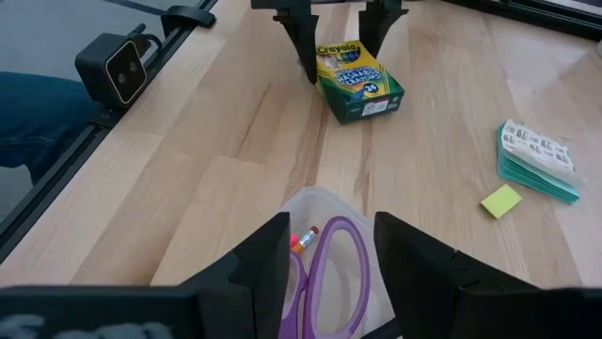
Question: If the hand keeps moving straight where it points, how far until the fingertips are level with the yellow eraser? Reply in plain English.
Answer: About 16.0 cm.

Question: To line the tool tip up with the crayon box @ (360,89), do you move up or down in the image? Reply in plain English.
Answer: Shift up, then it points at the crayon box.

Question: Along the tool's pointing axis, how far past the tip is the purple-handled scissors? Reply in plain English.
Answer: 9.2 cm forward.

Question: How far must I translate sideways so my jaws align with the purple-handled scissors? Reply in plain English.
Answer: From here, 1.6 cm to the right.

